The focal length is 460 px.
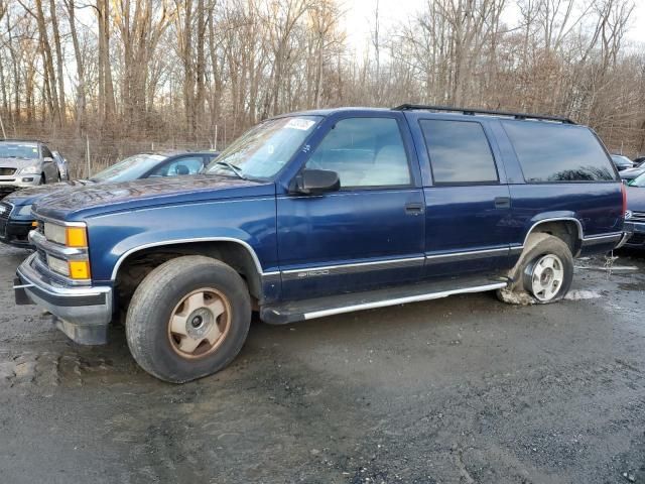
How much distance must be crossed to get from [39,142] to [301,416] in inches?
447

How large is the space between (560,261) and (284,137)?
3.34m

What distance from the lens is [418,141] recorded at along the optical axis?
4055 millimetres

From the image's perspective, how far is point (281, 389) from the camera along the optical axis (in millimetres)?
3172

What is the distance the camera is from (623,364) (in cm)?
373

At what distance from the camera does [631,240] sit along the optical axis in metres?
7.21

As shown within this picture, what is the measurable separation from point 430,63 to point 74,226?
3070 centimetres

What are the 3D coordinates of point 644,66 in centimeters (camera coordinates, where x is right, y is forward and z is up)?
(2617, 3747, 1429)

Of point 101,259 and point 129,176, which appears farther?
point 129,176

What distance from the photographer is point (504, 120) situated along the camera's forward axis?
15.6ft

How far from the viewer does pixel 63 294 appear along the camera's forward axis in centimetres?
288

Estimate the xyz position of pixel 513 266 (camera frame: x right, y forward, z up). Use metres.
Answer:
(1.98, 4.78, -0.26)

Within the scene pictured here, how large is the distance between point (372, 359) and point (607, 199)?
3492 millimetres

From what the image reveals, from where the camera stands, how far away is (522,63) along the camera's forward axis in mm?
29547

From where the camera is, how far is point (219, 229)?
315cm

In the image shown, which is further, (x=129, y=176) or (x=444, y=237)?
(x=129, y=176)

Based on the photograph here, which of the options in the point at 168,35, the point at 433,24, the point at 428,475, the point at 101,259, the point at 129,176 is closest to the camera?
the point at 428,475

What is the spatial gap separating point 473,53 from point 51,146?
21763 mm

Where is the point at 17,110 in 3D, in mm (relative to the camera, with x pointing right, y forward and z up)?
(-17998, 27219, 7764)

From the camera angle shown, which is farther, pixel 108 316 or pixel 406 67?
pixel 406 67

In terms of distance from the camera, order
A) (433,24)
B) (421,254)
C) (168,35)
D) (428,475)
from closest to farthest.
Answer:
(428,475)
(421,254)
(168,35)
(433,24)

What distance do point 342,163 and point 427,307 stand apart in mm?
2049

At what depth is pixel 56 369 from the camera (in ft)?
10.9
